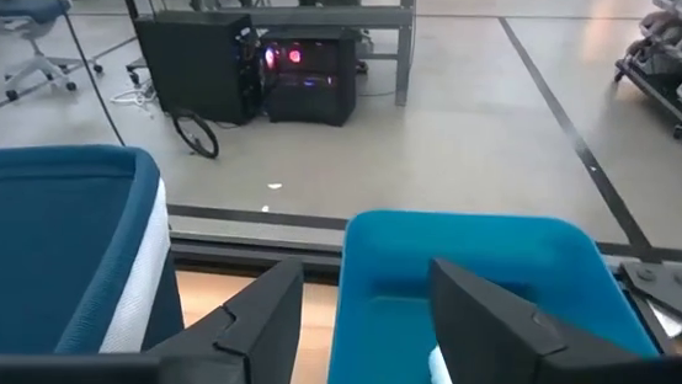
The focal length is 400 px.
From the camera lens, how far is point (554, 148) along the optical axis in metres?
2.039

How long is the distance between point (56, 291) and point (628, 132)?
262.2 cm

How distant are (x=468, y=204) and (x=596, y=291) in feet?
5.073

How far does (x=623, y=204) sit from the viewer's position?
1.658 m

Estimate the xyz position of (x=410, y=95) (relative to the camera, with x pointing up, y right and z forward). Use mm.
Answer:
(621, 448, 2602)

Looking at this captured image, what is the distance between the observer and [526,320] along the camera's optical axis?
0.069 metres

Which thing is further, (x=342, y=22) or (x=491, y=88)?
(x=491, y=88)

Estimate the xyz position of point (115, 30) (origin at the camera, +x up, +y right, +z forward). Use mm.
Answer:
(1583, -2209, 3891)

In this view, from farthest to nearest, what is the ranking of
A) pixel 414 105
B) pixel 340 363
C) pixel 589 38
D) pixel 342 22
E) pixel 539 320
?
pixel 589 38
pixel 414 105
pixel 342 22
pixel 340 363
pixel 539 320

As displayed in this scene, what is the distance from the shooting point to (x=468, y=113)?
2.384m

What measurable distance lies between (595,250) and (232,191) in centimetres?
173.3

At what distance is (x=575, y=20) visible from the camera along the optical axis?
3.783 meters

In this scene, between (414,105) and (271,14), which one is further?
(414,105)

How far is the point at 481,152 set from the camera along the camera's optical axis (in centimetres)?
203.7

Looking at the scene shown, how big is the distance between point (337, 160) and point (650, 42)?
204.5cm

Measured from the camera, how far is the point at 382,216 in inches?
9.07

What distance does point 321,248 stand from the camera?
10.85 inches
